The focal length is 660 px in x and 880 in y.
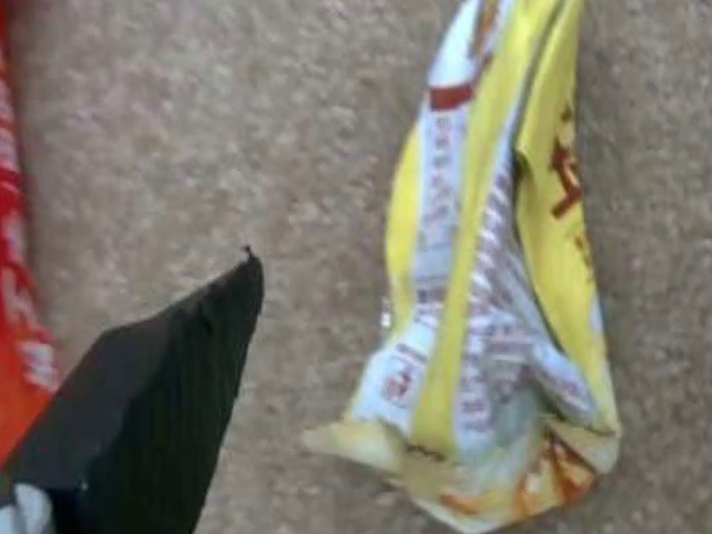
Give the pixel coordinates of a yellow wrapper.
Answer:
(500, 264)

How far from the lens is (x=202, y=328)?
4.37 inches

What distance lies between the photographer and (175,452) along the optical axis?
3.95 inches

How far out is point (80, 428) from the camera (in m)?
0.087

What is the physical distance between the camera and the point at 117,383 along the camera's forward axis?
94 mm

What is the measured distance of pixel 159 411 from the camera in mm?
96
